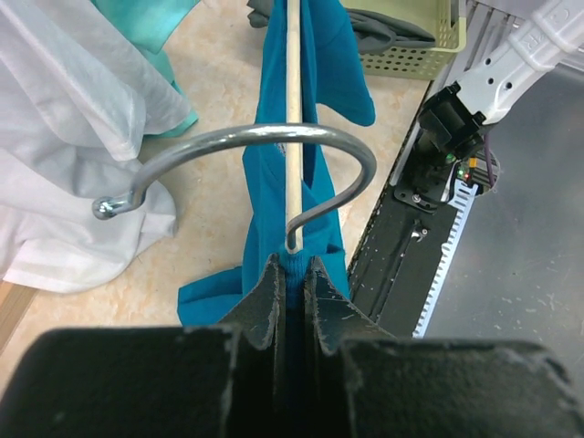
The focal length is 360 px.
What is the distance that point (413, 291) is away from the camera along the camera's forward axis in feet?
1.700

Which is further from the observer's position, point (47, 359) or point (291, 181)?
point (291, 181)

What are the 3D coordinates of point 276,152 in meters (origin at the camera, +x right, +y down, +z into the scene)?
(-0.009, -0.030, 0.163)

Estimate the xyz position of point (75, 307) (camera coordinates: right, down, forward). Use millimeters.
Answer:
(-321, 128, 512)

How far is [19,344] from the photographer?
49.8 cm

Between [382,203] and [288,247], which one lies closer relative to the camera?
[288,247]

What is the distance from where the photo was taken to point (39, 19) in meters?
0.205

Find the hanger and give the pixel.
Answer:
[292, 74]

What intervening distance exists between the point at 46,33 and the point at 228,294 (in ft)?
1.114

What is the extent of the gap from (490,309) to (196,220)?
45.4 centimetres

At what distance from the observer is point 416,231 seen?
1.771 feet

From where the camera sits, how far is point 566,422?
2.9 centimetres

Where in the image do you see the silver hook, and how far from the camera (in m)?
(256, 134), 0.087 m

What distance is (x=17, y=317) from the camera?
1.636 ft

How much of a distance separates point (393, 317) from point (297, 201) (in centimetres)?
42.5

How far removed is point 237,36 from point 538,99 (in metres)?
0.531

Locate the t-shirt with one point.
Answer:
(319,82)

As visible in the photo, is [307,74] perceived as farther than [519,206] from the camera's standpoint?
No

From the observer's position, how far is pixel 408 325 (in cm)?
50.6

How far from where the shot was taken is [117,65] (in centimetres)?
30.8
